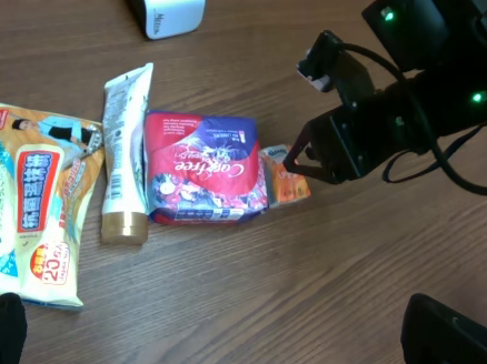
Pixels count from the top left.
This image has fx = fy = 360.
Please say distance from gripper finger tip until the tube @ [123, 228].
The distance separating the tube @ [123, 228] from the fingertips is 273 mm.
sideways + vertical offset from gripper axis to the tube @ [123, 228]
The in-plane displacement from the gripper axis to the tube @ [123, 228] amounts to 82 mm left and 121 mm down.
